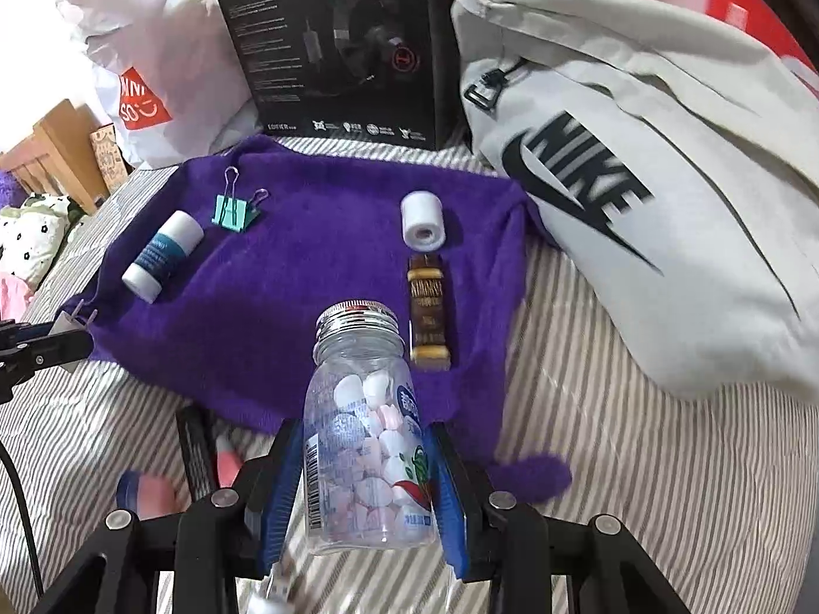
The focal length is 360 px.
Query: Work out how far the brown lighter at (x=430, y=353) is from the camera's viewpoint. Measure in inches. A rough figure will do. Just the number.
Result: 8
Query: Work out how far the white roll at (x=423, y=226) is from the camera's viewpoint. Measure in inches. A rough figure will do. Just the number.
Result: 9
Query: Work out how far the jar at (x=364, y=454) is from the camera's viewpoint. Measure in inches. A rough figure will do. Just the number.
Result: 4
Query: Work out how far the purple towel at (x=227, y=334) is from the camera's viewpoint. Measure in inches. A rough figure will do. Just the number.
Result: 9
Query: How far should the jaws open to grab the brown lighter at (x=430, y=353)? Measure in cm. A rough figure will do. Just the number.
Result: 2
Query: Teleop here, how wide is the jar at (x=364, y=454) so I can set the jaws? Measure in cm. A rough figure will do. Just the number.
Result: 4
